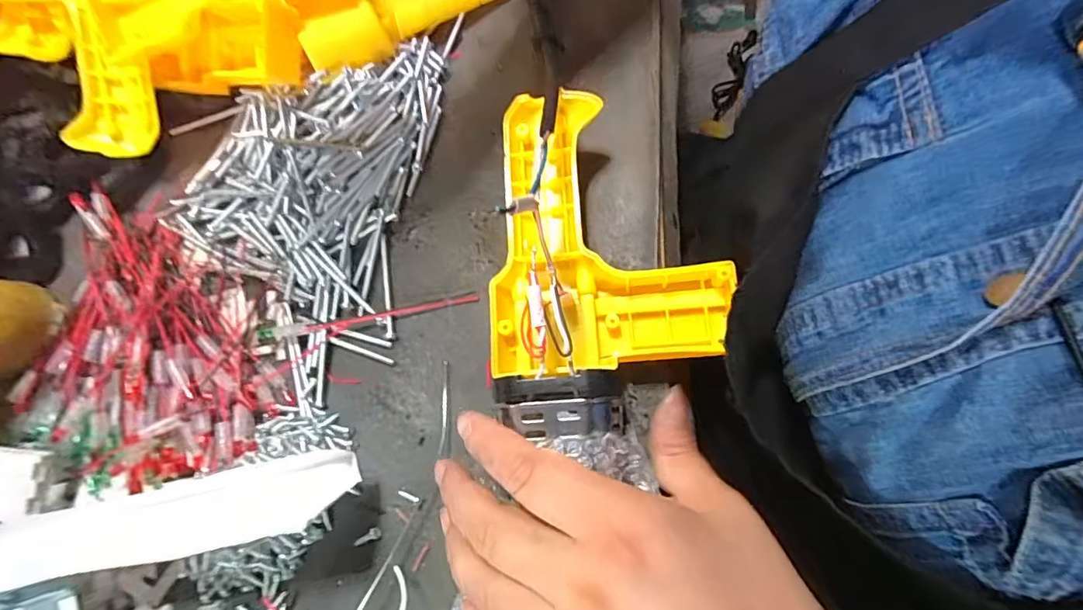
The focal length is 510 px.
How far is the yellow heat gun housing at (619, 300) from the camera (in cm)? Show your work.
Endpoints: (586, 91), (586, 434)
Real span ≈ 16.9 cm
Span in the image = 434 - 91 = 343 px
Distance = focal length * real span / span in the image = 510 * 16.9 / 343 = 25.1 cm
